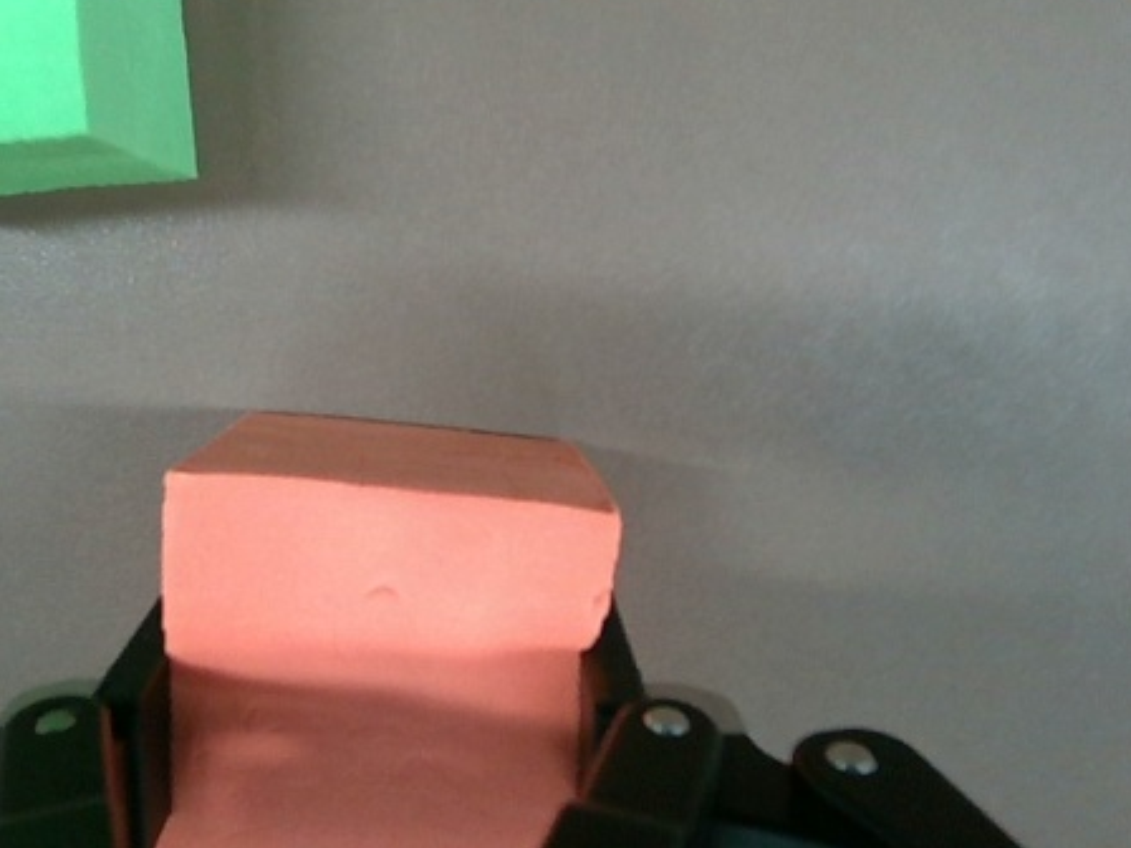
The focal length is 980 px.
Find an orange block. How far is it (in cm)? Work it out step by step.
Position in the image: (392, 589)
Endpoints: (169, 650), (577, 667)
Size in pixels = sqrt((577 - 169)**2 + (667 - 650)**2) = 408 px
True size ~ 5.6 cm
Depth = focal length * true size / size in pixels = 980 * 5.6 / 408 = 13.5 cm
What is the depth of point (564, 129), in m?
0.19
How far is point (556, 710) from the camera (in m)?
0.14
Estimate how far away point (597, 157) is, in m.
0.19
